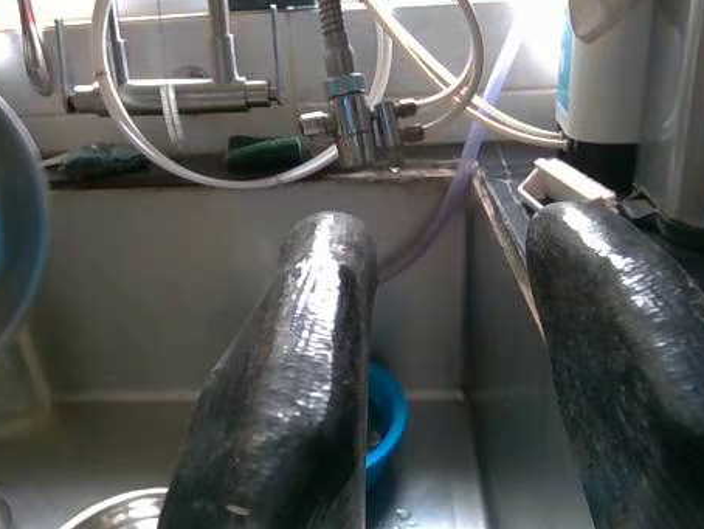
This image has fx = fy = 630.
In this image, the depth of point <569, 159> is roughly 44.8 cm.
Ranking point <591, 489> and point <475, 30> by depth, the farther comes out as point <475, 30>.
From the viewpoint of this photo, point <628, 73> is 38.2 cm away.
From the lens, point <580, 22> is about 38.0 cm away.
